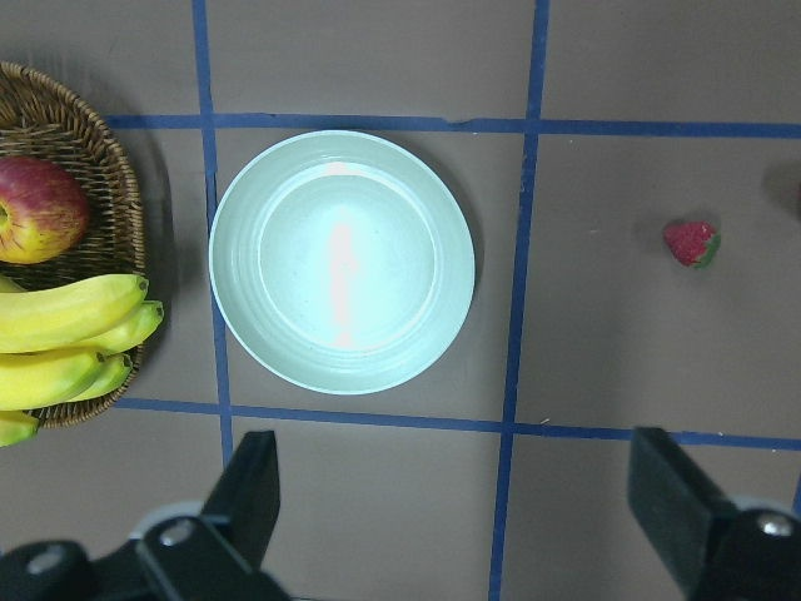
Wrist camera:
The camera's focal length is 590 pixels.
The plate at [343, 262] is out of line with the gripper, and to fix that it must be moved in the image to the right.
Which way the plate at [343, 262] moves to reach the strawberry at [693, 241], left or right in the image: right.
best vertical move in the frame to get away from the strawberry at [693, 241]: down
